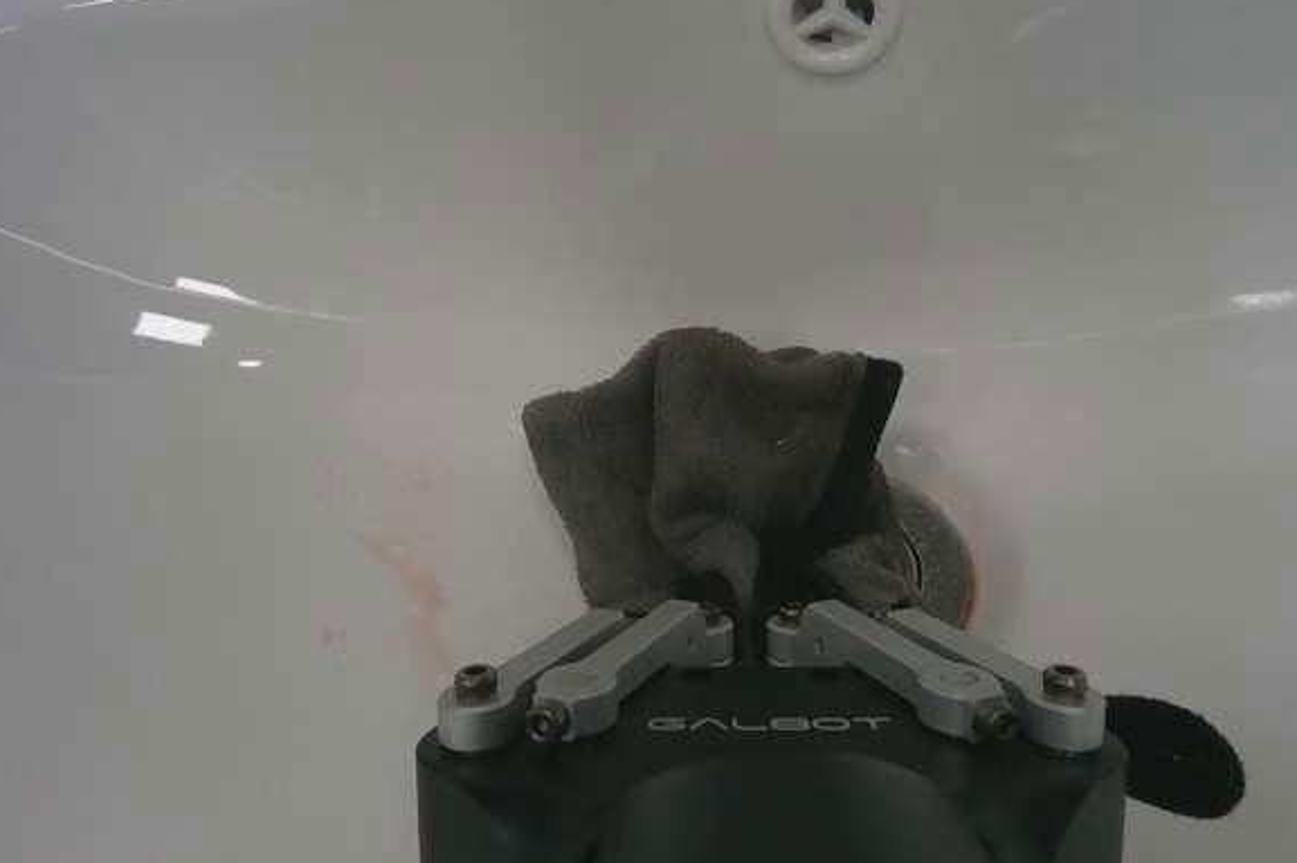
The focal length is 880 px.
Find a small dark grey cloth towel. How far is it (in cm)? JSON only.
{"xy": [713, 473], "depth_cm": 18.8}
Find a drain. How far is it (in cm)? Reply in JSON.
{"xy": [832, 14], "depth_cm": 19.1}
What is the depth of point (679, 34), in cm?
19.9
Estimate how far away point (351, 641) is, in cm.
23.9
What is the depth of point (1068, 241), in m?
0.211
